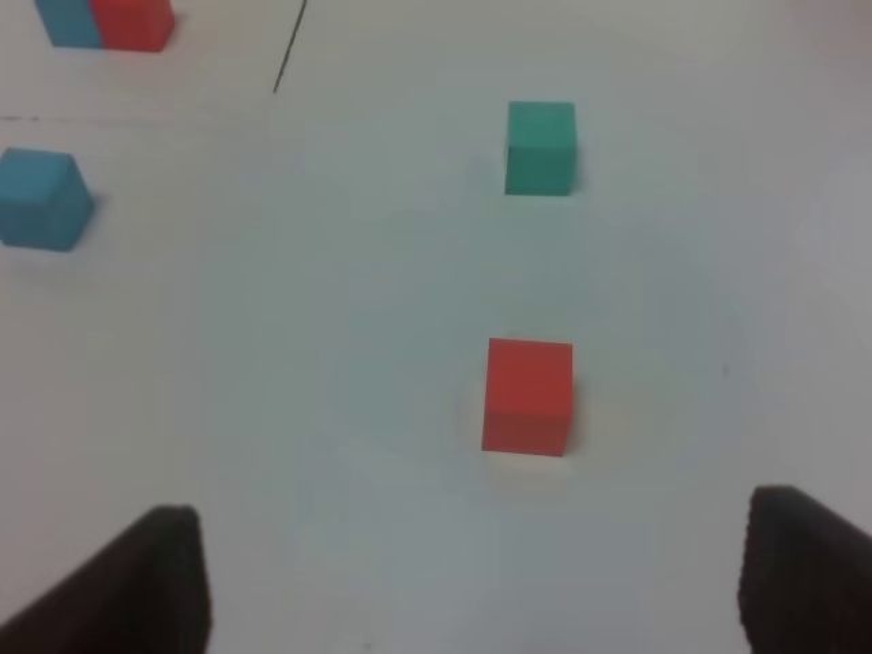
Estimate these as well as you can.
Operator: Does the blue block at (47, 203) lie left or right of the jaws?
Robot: Left
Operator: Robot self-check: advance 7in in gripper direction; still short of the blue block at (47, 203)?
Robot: Yes
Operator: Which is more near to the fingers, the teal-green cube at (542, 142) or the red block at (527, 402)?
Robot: The red block
